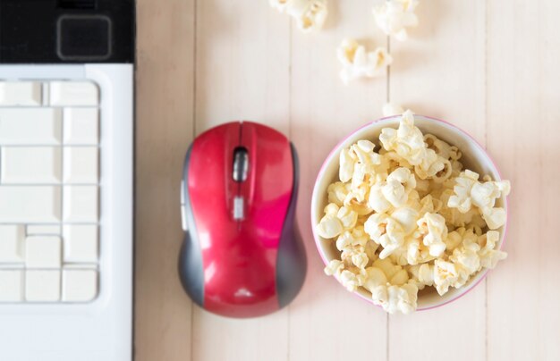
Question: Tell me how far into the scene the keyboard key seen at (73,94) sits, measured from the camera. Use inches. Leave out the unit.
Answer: 20.3

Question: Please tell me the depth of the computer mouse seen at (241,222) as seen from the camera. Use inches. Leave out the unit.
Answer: 20.2

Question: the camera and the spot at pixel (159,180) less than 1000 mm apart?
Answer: Yep.

